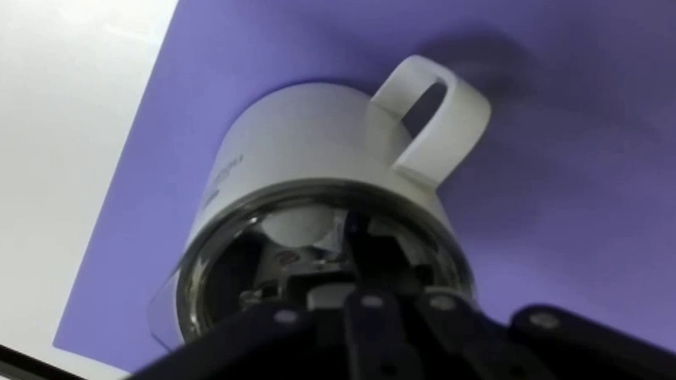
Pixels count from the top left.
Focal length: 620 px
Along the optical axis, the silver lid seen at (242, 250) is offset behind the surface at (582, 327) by 0.050 m.
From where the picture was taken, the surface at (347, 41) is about 0.241 m away.
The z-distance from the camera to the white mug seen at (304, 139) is 0.190 m.
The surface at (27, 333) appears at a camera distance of 0.289 m.
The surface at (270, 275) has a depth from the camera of 0.178 m.
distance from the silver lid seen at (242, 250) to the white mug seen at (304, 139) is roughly 0.039 m
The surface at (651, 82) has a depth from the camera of 0.259 m.
